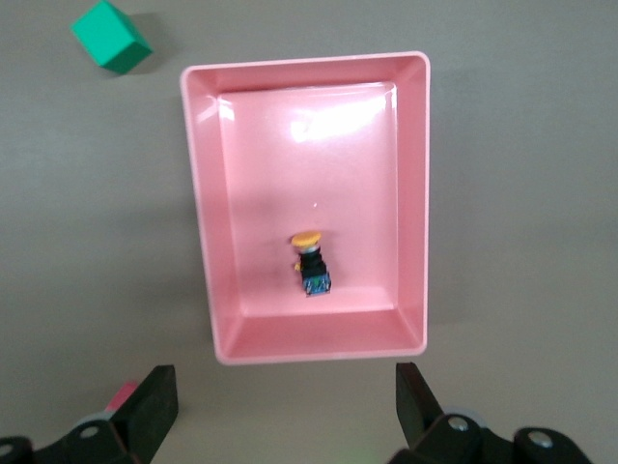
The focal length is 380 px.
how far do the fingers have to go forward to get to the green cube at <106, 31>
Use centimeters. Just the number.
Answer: 25.9
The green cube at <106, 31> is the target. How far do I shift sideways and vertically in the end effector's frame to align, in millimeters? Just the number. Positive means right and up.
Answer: (-203, 245)
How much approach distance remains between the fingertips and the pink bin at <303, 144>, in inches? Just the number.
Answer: 12.6
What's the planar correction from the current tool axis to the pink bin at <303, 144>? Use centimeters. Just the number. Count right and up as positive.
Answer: (0.5, 13.5)
